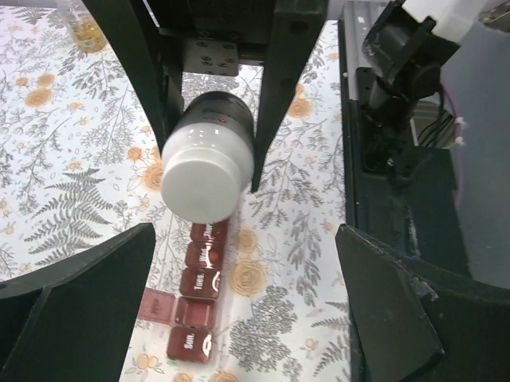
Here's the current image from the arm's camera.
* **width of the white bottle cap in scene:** 3.6 cm.
